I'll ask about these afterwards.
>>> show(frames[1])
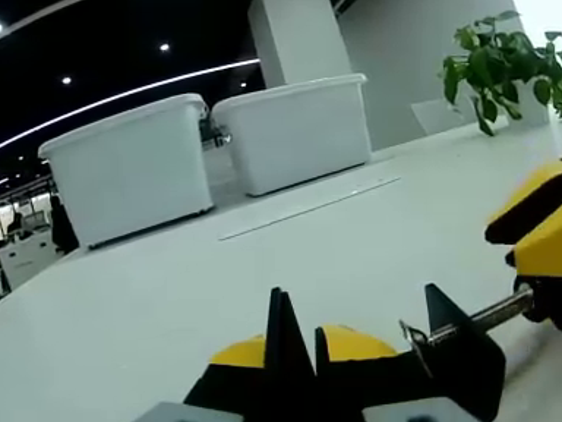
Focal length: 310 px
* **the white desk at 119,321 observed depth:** 223 mm
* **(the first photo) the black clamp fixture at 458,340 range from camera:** 71 mm
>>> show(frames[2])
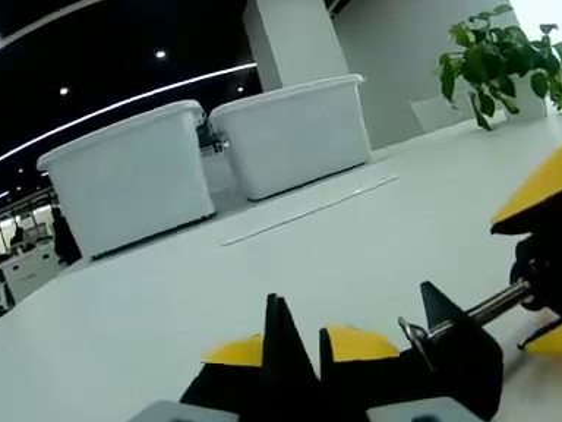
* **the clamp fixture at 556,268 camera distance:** 70 mm
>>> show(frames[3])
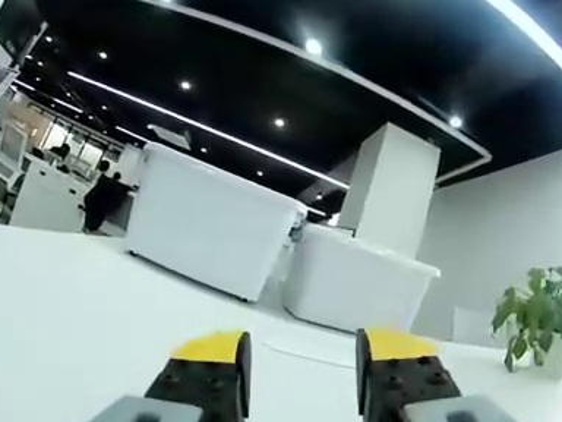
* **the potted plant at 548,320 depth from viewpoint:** 536 mm
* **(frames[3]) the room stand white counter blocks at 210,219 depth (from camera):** 703 mm
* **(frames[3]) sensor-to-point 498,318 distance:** 678 mm
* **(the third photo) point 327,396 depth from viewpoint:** 296 mm
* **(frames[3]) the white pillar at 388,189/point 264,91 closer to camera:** the white pillar at 388,189
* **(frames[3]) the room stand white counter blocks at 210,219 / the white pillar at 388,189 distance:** 2705 mm
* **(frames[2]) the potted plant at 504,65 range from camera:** 531 mm
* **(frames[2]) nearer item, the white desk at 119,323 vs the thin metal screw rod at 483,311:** the thin metal screw rod
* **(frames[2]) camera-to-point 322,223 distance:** 369 mm
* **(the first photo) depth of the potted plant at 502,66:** 531 mm
